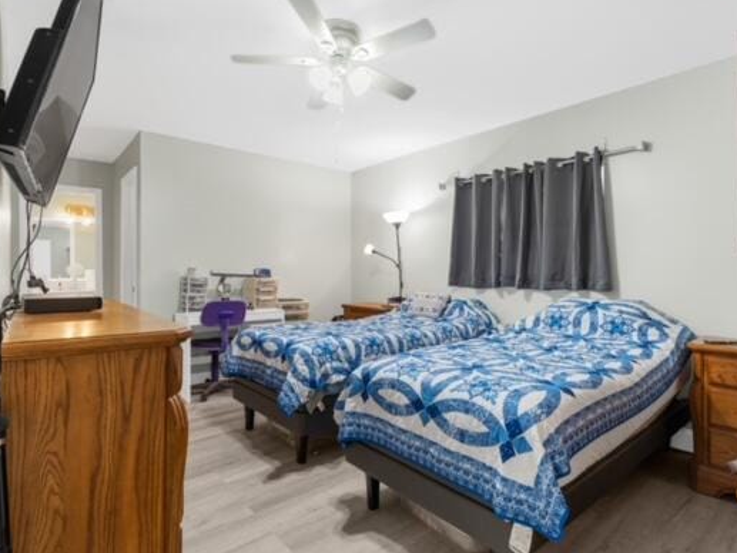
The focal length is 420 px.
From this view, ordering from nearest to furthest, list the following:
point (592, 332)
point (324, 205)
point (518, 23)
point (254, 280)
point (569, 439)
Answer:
point (569, 439)
point (518, 23)
point (592, 332)
point (254, 280)
point (324, 205)

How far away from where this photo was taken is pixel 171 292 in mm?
4286

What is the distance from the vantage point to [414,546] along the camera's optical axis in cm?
183

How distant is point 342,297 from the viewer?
5627 mm

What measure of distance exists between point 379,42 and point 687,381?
105 inches

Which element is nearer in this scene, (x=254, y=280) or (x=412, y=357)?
(x=412, y=357)

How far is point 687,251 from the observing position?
2772mm

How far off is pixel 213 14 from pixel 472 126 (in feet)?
8.00

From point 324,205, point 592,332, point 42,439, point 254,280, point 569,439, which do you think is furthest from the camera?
point 324,205

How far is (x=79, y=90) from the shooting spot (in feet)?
4.42

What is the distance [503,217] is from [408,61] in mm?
1666

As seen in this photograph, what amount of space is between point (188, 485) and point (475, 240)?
296 cm

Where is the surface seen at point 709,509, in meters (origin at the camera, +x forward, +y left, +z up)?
(2.07, -1.68, -1.15)

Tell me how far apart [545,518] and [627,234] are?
2.44m

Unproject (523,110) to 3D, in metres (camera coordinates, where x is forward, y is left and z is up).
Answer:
(3.48, -1.31, 1.40)

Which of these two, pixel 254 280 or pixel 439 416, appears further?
pixel 254 280

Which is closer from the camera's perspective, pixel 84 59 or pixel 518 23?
pixel 84 59

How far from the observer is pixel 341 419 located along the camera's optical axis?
2194mm

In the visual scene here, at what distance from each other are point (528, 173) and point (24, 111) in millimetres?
3489

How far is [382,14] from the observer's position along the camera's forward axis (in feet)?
7.22

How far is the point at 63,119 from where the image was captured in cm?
128

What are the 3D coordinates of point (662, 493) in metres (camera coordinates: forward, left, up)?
(2.22, -1.55, -1.15)

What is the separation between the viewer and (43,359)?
0.89m
